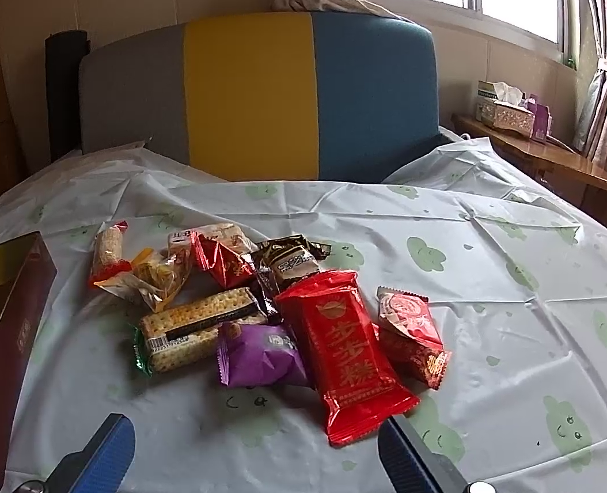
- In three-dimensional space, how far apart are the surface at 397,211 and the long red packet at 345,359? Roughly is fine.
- 0.29 m
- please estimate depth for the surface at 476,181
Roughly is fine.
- 0.74 m
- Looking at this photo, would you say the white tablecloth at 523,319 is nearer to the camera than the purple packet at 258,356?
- No
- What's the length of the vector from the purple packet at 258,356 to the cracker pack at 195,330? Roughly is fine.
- 0.06 m
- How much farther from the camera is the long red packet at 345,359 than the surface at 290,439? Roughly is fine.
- 0.03 m
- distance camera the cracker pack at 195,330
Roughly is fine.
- 0.23 m
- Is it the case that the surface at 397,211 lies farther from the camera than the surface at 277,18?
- No
